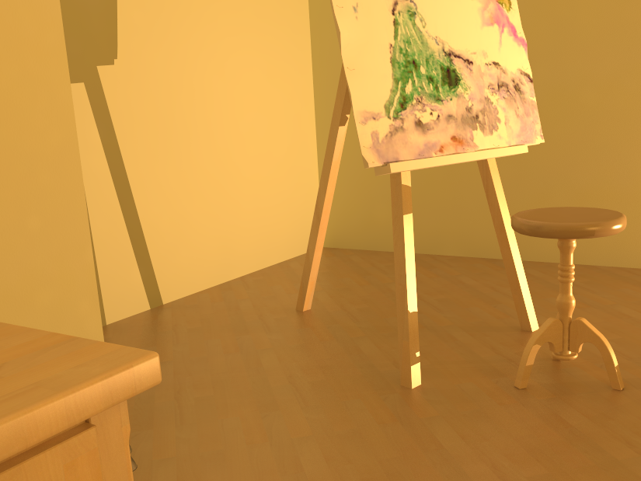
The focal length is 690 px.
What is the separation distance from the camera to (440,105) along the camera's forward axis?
239cm

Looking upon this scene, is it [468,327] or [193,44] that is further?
[193,44]

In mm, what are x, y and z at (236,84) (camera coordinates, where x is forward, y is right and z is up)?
(3888, -469, 873)

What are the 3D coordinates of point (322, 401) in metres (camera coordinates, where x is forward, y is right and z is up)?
(2.21, 0.00, -0.52)

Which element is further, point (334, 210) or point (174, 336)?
point (334, 210)

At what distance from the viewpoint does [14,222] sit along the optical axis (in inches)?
49.0

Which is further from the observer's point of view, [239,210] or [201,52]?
[239,210]

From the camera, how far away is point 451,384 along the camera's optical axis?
2279mm

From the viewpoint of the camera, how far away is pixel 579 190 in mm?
3750

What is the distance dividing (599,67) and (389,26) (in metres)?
1.81

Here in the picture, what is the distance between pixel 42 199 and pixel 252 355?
1.50 meters

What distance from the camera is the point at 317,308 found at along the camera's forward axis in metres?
3.25

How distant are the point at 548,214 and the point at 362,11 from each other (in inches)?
35.2

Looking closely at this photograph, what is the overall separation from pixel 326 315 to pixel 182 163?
3.68 ft

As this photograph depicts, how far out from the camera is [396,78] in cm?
226

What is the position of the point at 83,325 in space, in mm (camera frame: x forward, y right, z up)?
(1380, -474, -170)

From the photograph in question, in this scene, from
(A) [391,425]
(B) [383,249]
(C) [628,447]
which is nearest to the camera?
(C) [628,447]

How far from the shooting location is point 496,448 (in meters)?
1.83

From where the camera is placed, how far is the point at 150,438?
2016mm

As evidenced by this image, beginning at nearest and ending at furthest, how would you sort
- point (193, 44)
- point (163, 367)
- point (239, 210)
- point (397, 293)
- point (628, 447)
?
point (628, 447) → point (397, 293) → point (163, 367) → point (193, 44) → point (239, 210)

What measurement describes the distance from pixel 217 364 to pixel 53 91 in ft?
4.93

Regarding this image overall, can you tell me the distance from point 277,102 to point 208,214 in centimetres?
91

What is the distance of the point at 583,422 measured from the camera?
195 cm
